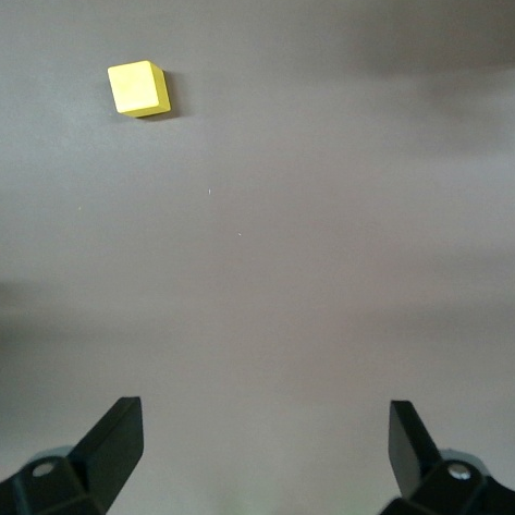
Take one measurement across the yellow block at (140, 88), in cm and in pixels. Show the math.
Physical span ≈ 6.0 cm
Opposite edges: (113, 94), (165, 83)
Span in the image = √((165 - 113)² + (94 - 83)²) = 53 px
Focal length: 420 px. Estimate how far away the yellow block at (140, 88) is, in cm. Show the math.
Depth = focal length · physical span / span in the image = 420 · 6.0 / 53 = 47.5 cm
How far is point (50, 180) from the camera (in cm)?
53.8
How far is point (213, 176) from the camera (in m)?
0.54
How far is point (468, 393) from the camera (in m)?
0.60
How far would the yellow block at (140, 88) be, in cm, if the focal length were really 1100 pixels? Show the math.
Depth = focal length · physical span / span in the image = 1100 · 6.0 / 53 = 124.5 cm
